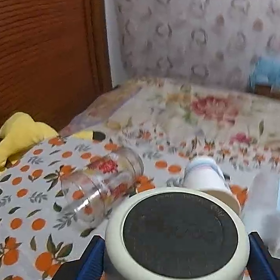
Q1. how far is the spot at (145, 99) from the spot at (92, 202) in real life
A. 55 cm B. 104 cm C. 197 cm D. 29 cm
A1. B

Q2. At what distance from the camera does the spot at (273, 78) appear?
A. 90 cm B. 48 cm C. 169 cm
A2. C

Q3. At what distance from the camera does the spot at (246, 75) appear?
A. 323 cm B. 547 cm C. 190 cm
A3. C

